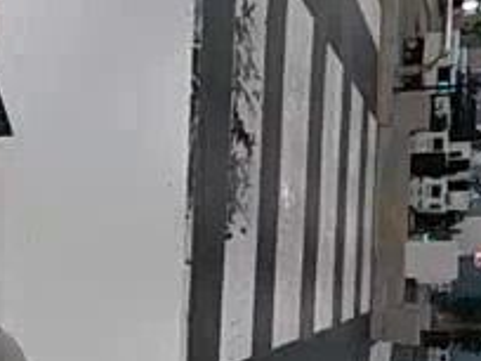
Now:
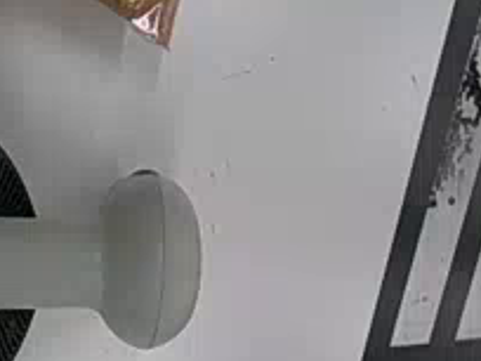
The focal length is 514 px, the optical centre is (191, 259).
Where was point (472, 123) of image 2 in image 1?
[246, 163]
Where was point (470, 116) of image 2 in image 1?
[243, 157]
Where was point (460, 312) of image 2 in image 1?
[271, 323]
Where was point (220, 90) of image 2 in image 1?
[22, 242]
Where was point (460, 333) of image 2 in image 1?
[275, 341]
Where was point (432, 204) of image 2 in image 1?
[228, 236]
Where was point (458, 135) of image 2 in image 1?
[237, 175]
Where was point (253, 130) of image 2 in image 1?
[54, 263]
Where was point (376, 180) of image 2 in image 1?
[159, 268]
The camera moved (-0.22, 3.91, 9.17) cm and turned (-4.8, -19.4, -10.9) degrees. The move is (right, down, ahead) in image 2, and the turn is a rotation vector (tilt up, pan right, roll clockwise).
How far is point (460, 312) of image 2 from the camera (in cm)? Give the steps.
Same point in image 1: (271, 323)
Lens distortion: small
Without the rotation = (271, 323) rotated by (4.8, 19.4, 10.9) degrees = (453, 318)
Disparity in x = 453 - 460 = -7 px, too small to triangulate
Depth by eye ≈ 266.6 cm
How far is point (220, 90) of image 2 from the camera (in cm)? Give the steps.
Same point in image 1: (22, 242)
Lens distortion: small
Without the rotation = (22, 242) rotated by (4.8, 19.4, 10.9) degrees = (210, 186)
Disparity in y = 186 - 90 = 96 px
Pixels from centre = 186 - 259 = -73 px
Depth = (focal length * move down - pixels from centre * move ahead) / disparity = (514 * 3.91 - (-73) * 9.17) / 96 = (2009.74 - (-669.41)) / 96 = 2679.15 / 96 = 27.9 cm
